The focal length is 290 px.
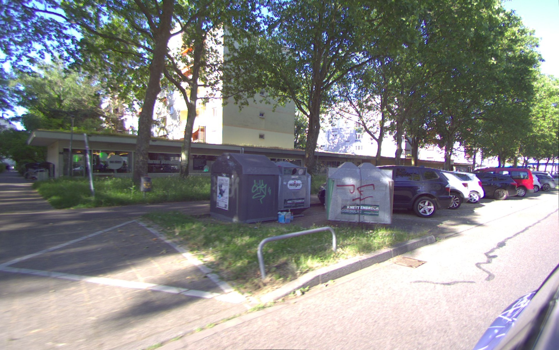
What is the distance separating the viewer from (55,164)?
920 inches

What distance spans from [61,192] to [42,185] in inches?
180

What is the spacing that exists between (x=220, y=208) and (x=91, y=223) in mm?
2995

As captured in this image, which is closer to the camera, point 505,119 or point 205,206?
point 205,206

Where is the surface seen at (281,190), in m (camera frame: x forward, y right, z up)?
(8.16, 0.18, -0.52)

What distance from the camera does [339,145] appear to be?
76.4 metres

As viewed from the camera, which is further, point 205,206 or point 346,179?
point 205,206

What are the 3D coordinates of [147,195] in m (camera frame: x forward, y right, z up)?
(9.77, -4.34, -0.77)

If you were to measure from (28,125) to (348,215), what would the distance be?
43719 mm

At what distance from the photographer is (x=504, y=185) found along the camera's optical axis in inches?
643

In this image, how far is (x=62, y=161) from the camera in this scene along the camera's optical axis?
22.3 metres

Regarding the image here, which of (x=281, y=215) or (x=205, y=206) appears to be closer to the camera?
(x=281, y=215)

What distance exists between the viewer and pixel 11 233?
5.41m

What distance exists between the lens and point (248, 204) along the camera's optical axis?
7.22 metres

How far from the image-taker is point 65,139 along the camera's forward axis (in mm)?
22150

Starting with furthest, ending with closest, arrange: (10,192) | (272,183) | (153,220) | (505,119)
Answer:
(505,119)
(10,192)
(272,183)
(153,220)

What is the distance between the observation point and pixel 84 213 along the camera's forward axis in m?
7.46

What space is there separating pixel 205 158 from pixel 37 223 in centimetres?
2958

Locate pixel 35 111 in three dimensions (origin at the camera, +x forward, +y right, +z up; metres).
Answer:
(42.09, -35.02, 8.47)

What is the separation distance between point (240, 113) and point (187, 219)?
29596mm

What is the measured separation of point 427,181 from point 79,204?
426 inches

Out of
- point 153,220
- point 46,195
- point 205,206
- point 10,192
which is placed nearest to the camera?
point 153,220

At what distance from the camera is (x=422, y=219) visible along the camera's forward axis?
8.81 meters
